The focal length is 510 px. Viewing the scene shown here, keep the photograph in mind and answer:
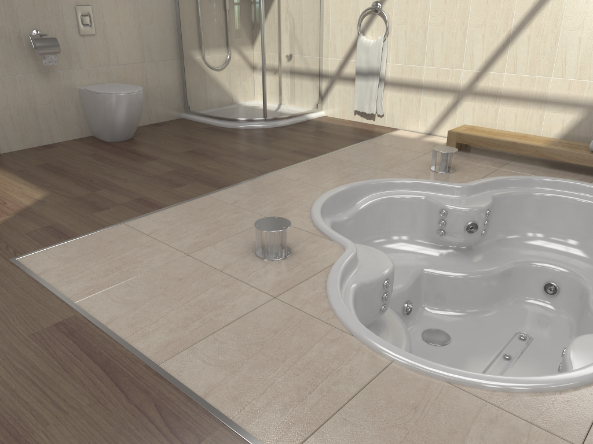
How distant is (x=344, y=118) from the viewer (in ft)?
14.7

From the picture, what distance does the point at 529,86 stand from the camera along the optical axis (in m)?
3.40

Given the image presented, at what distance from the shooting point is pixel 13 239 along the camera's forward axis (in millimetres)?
2266

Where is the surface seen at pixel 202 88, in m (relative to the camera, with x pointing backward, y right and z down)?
(-4.31, -0.79, -1.12)

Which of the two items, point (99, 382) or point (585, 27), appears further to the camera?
point (585, 27)

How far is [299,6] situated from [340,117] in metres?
0.97

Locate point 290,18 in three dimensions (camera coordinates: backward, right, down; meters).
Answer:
(-4.04, -0.04, -1.61)

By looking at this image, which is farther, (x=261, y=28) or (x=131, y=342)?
(x=261, y=28)

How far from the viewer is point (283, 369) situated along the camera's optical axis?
1.47 meters

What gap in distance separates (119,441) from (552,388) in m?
1.13

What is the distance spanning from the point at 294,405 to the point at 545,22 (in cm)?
300

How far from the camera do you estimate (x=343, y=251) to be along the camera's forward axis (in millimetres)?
2152

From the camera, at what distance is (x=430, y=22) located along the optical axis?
12.2ft

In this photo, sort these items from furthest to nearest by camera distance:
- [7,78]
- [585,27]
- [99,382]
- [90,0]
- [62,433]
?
[90,0]
[7,78]
[585,27]
[99,382]
[62,433]

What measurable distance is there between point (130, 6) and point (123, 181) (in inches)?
68.1

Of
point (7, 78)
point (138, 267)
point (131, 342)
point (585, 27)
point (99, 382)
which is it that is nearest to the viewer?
point (99, 382)

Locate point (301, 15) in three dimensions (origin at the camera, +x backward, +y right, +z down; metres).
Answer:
(-4.12, 0.04, -1.66)

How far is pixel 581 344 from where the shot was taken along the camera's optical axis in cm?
164

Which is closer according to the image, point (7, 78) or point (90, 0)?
point (7, 78)

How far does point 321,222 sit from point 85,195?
1328 millimetres

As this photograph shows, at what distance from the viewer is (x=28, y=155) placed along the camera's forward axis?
3.50 m

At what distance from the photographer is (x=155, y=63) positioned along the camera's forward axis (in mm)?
4231

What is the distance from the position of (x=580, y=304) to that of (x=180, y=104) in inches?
135
